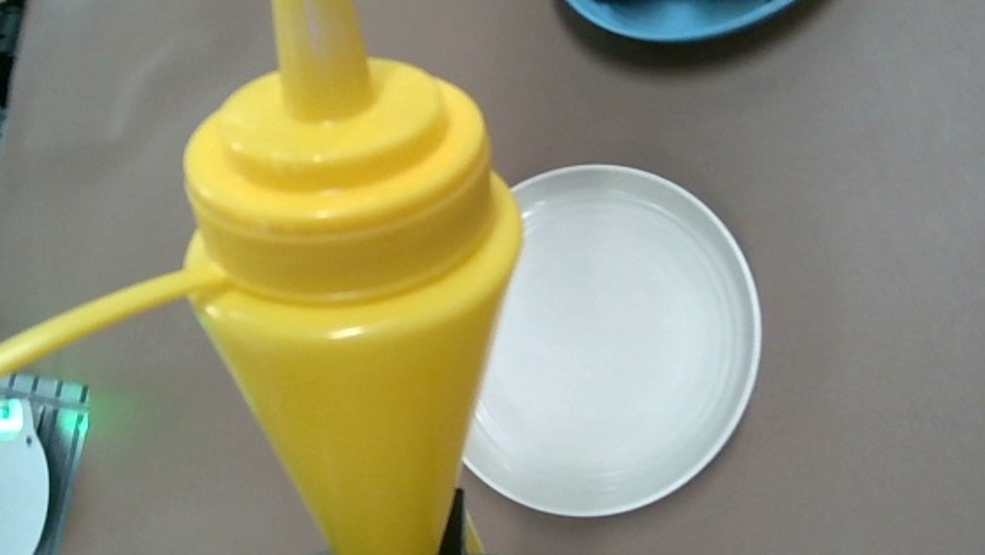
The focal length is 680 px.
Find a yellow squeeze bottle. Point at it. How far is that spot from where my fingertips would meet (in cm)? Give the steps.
Where the fingertips would meet: pixel (421, 529), depth ≈ 16.4 cm
Yellow squeeze bottle: pixel (359, 222), depth ≈ 7.0 cm
Ahead = object depth − fingertip depth = 7.0 − 16.4 = -9.4 cm
Right of the fingertips ≈ 0.0 cm
Down from the fingertips ≈ -6.6 cm
Distance = √(ahead² + right² + down²) = √((-9.4)² + 0.0² + (-6.6)²) = 11.5 cm
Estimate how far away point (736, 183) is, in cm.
37.9
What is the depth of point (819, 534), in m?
0.327
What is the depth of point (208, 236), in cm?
7.6
